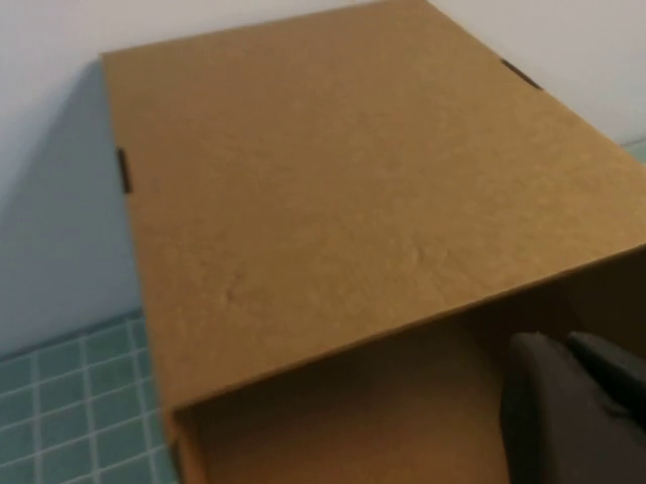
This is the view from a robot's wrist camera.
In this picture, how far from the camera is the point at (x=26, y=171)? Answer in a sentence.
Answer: I'd say 50.6 centimeters.
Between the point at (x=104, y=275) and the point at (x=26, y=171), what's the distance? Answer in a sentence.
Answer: The distance is about 13.9 centimeters.
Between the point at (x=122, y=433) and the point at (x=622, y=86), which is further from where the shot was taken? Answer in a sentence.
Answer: The point at (x=622, y=86), it's more distant.
